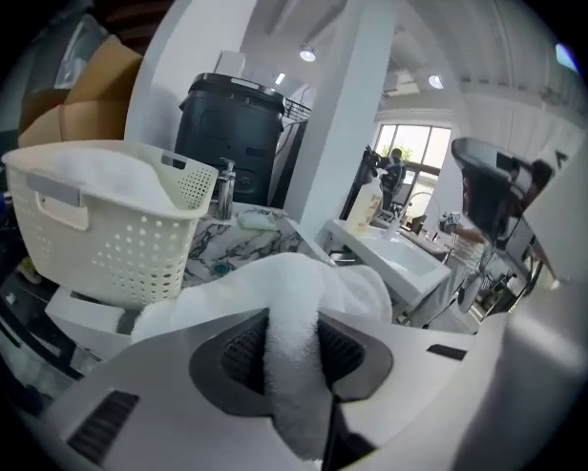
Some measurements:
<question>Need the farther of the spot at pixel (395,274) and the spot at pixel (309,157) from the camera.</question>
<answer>spot at pixel (309,157)</answer>
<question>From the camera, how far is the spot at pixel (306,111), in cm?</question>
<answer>532.3</answer>
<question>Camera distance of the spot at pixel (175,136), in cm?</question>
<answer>68.5</answer>
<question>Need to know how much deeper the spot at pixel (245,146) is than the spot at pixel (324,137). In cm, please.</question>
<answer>14.9</answer>
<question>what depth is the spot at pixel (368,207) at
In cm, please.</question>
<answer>59.3</answer>
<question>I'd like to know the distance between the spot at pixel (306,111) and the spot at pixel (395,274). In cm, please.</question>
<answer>758.5</answer>
